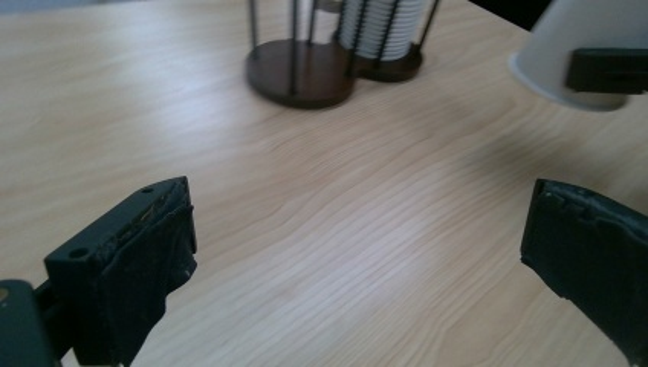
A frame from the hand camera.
- Which sits in front relative to the camera, the surface at (x=561, y=350) or the surface at (x=162, y=126)?
A: the surface at (x=561, y=350)
B: the surface at (x=162, y=126)
- A: the surface at (x=561, y=350)
- The surface at (x=485, y=305) — depth?
A: 5.3 centimeters
B: 10.2 centimeters
C: 19.6 centimeters
- C: 19.6 centimeters
- Between the surface at (x=346, y=292) and the surface at (x=49, y=112), which is at greater depth?
A: the surface at (x=49, y=112)
B: the surface at (x=346, y=292)
- A: the surface at (x=49, y=112)
- How far away from the viewer does the surface at (x=454, y=285) sit?
A: 10.2 centimeters
B: 40.1 centimeters
C: 20.2 centimeters
D: 79.6 centimeters
- C: 20.2 centimeters
